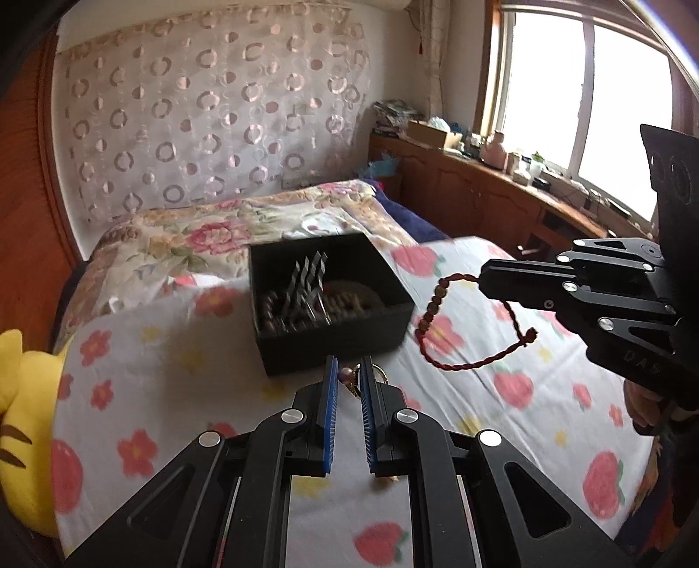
Find out if the flowered sheet @ <459, 415> is farther than 9.2 centimetres from the camera
Answer:
Yes.
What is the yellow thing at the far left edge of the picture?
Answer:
A yellow plush toy with brown stripes
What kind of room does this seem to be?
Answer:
A bedroom
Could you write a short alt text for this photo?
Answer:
Black grippers work over a fruit-and-flower patterned cloth, one holding a red beaded bracelet beside an open black box.
camera distance: the black open box @ <337, 341> less than the surface at <324, 203>?
Answer:
Yes.
